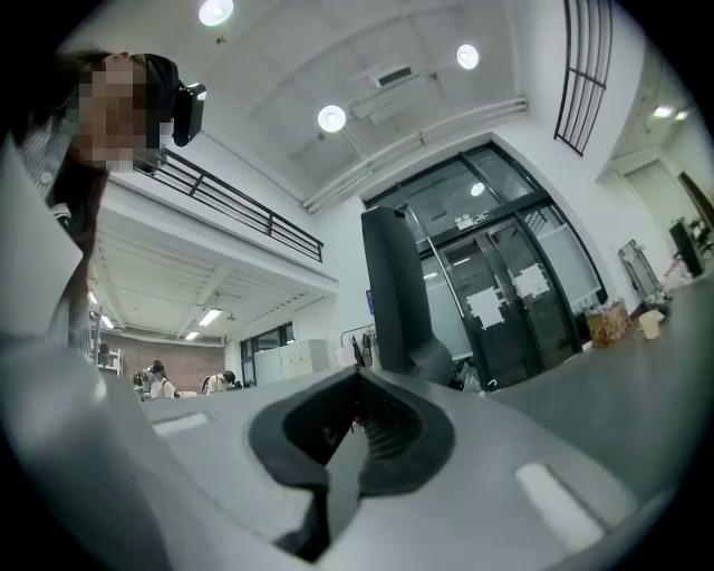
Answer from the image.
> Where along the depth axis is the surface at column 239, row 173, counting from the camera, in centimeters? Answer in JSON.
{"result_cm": 232.5}
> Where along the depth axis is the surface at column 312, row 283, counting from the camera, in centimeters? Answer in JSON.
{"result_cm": 280.3}
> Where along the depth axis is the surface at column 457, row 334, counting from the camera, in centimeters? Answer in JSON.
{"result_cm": 240.7}
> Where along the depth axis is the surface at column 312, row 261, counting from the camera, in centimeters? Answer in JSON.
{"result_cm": 287.6}
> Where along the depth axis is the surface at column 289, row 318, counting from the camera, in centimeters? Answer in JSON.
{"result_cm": 420.4}
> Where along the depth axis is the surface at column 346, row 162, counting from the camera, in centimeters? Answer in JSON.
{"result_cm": 343.0}
